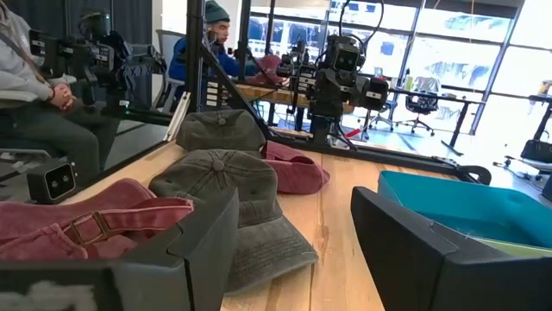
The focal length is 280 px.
What's the range from the camera to the spot at pixel (497,75)? I need it in inches.
The spot at pixel (497,75) sits about 138.5 inches away.
Tell me which of the spot at pixel (197,37) and the spot at pixel (42,181) is more distant from the lens.
The spot at pixel (197,37).
How far into the scene is the spot at pixel (446,254), counting from the camera? I need it in inches.
2.3 inches.
